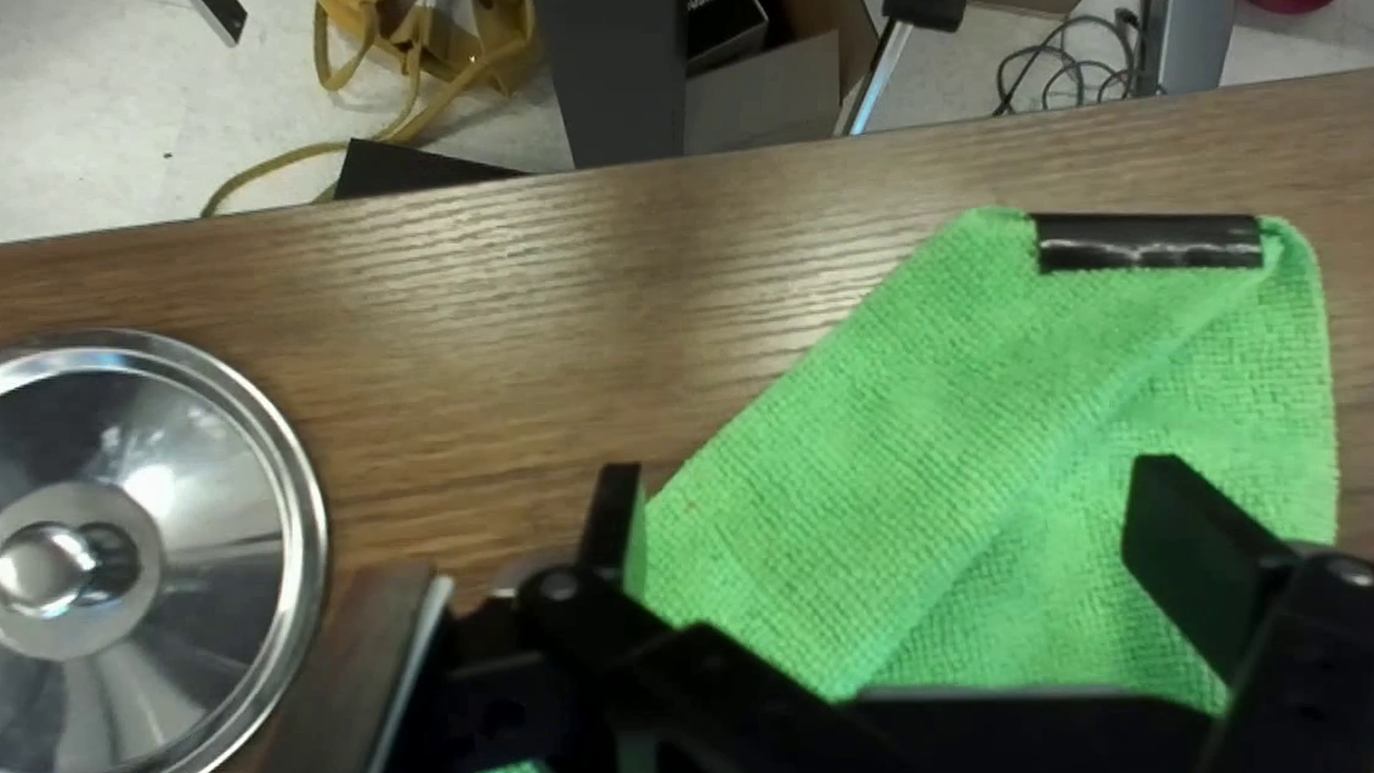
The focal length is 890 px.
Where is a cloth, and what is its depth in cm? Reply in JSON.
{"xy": [888, 522], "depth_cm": 18.6}
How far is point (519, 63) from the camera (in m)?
0.89
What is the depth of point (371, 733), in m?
0.09
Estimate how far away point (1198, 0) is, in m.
0.95
